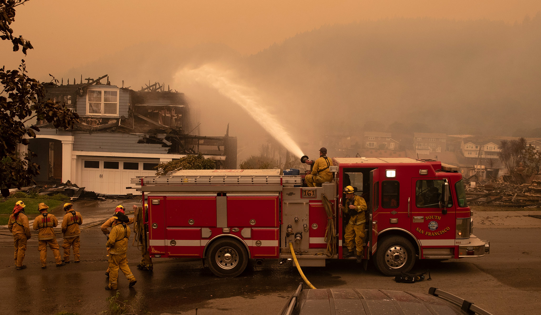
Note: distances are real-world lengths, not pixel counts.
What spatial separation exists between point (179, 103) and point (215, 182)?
61.1 ft

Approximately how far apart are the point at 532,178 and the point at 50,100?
2807 centimetres

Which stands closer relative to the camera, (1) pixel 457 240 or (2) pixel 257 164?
(1) pixel 457 240

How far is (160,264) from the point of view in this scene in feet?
32.4

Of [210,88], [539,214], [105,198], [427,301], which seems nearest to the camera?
[427,301]

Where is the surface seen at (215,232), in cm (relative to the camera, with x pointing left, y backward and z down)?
(123, -852, 168)

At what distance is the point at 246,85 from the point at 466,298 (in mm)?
29429

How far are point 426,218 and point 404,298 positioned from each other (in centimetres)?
578

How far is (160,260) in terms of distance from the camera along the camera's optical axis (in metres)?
10.4

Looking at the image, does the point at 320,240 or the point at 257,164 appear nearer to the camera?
the point at 320,240

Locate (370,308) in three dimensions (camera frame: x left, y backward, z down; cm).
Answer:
(-76, -290, 115)

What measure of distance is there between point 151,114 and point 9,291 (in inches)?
749

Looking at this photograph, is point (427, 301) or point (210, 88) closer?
point (427, 301)

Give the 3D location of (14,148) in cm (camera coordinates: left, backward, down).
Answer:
(318, -473, -11)

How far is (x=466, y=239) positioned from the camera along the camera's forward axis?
850cm

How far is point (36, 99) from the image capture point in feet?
15.7

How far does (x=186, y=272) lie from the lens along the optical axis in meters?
9.14

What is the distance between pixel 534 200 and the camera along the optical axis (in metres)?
18.4

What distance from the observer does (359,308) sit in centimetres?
292

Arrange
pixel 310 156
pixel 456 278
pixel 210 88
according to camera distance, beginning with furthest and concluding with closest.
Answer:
1. pixel 310 156
2. pixel 210 88
3. pixel 456 278

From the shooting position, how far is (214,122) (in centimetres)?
3178

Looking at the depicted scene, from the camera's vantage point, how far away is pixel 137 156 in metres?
21.9

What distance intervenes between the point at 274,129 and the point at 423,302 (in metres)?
17.6
